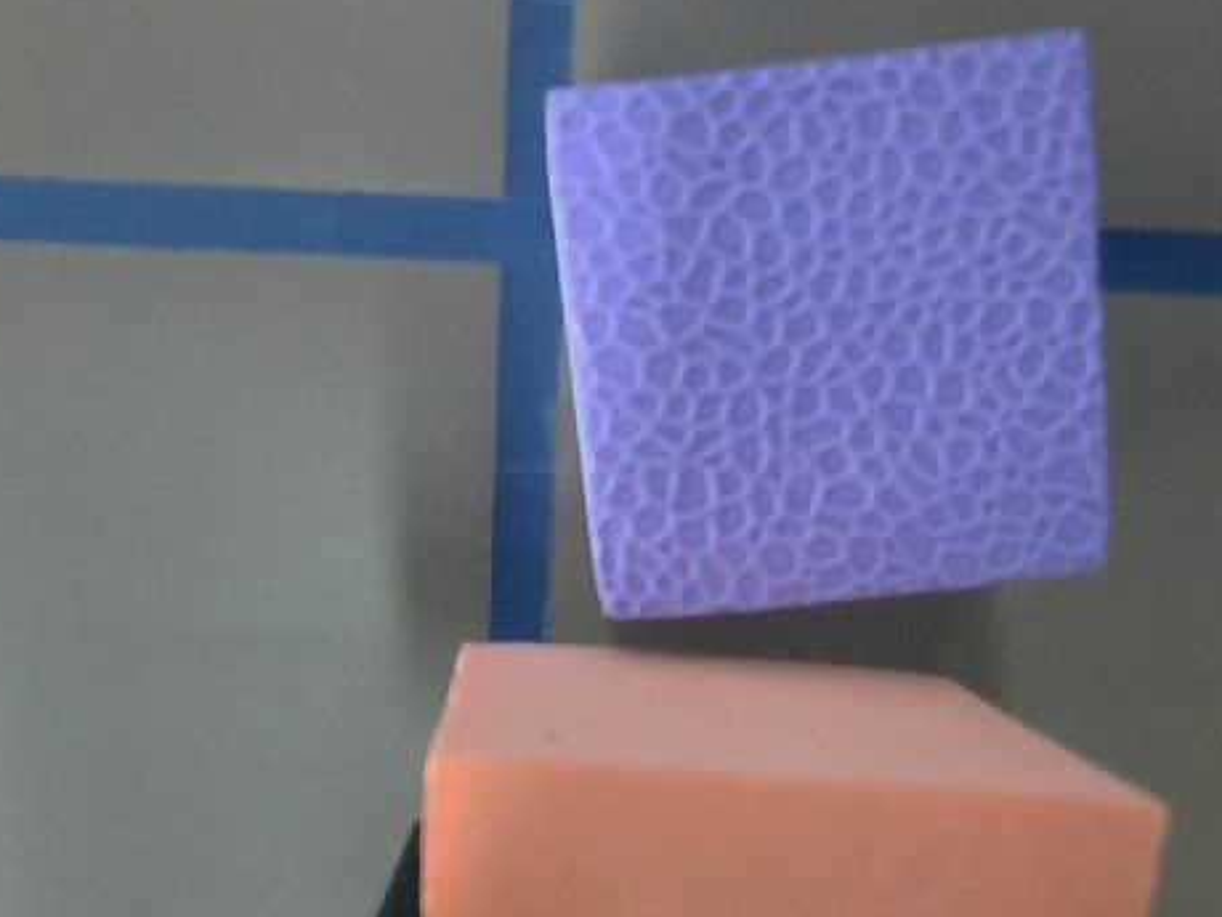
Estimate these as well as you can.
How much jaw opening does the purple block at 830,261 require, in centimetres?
5.8 centimetres.
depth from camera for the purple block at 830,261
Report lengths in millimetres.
135 millimetres.
